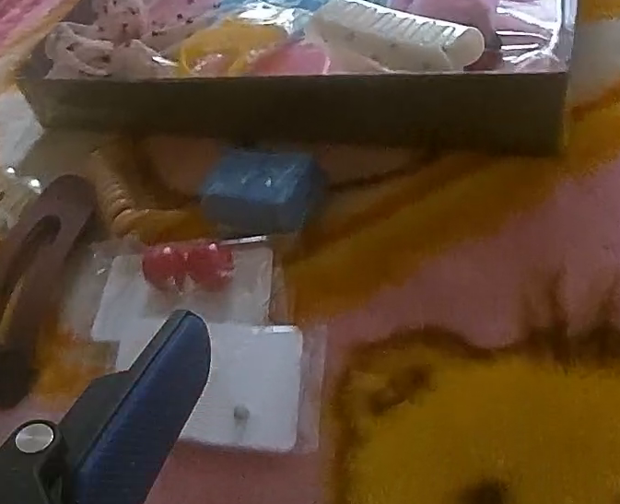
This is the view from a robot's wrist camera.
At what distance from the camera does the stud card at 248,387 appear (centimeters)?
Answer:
17.4 cm
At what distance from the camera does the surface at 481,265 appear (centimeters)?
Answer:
18.9 cm
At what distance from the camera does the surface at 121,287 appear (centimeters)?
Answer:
21.4 cm
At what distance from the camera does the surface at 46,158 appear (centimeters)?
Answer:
30.7 cm
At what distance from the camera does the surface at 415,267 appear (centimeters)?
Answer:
19.7 cm
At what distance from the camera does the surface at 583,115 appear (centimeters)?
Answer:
21.1 cm
